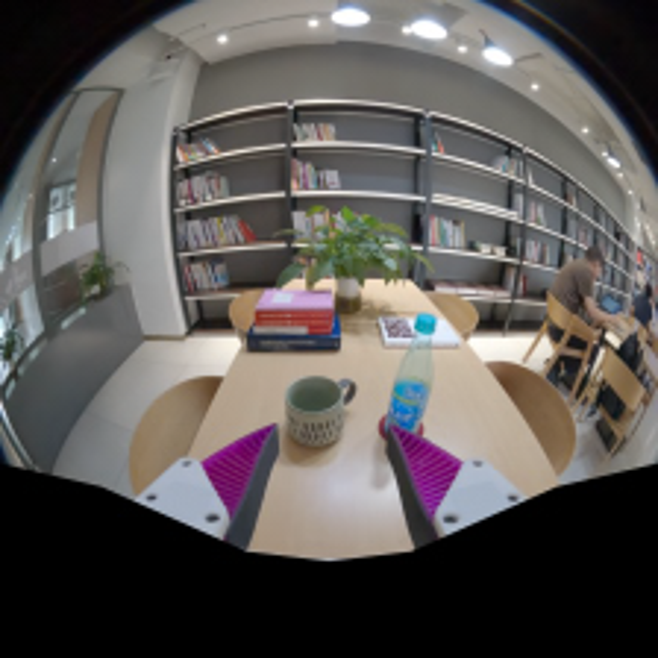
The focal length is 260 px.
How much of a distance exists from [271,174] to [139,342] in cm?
207.9

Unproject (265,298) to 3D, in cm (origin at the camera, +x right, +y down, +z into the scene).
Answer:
(-18.2, -8.5, 71.0)

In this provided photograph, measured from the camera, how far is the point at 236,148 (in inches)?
68.26

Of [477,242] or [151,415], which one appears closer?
[151,415]

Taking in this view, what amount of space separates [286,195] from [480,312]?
2253mm

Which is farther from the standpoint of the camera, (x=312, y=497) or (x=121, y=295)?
(x=121, y=295)

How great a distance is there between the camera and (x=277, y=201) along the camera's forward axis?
1.99 m

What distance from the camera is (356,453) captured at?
1.290ft

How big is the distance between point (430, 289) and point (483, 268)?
29.17 inches

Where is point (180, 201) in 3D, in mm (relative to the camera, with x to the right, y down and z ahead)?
(-1332, -1130, 1786)

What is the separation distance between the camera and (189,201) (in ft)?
5.88

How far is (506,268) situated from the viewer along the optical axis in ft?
6.91

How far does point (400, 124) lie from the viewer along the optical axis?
1.65 metres

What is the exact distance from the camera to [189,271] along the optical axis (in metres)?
2.13

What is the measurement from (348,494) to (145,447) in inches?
17.15

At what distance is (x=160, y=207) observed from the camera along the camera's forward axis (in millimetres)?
1627

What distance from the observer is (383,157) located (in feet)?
5.93

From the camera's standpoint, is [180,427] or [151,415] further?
[180,427]

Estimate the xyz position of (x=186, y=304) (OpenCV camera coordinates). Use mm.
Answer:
(-1391, -234, 2203)

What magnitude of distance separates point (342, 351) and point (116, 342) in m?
2.24

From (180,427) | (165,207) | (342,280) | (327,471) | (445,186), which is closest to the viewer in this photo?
(327,471)

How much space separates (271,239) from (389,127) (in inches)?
58.29

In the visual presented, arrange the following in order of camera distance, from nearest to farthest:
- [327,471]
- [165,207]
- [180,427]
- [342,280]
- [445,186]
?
[327,471] < [180,427] < [342,280] < [165,207] < [445,186]
